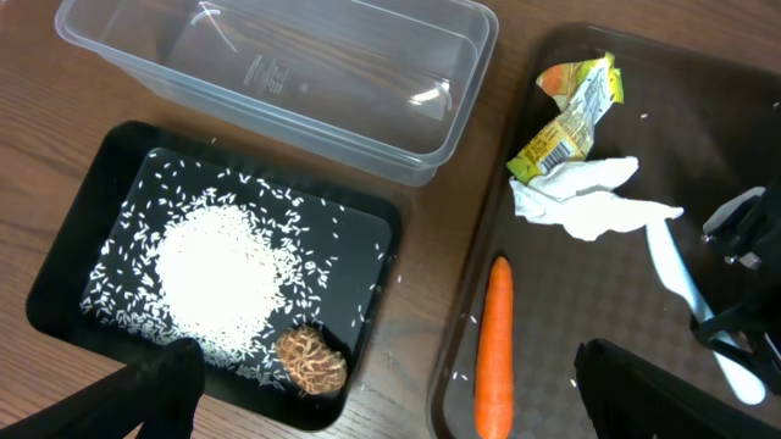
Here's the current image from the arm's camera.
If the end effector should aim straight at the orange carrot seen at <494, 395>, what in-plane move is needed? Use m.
right by 0.078 m and down by 0.181 m
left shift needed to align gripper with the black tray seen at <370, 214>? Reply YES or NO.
YES
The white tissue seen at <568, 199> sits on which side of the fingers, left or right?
right
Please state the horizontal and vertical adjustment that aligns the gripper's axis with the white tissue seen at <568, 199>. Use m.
right by 0.144 m and down by 0.056 m
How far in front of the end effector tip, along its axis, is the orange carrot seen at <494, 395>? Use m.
approximately 0.141 m
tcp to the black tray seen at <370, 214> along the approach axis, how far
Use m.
approximately 0.255 m
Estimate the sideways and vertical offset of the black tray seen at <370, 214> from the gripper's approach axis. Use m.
left by 0.021 m and down by 0.081 m
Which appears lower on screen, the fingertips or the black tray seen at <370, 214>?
the fingertips
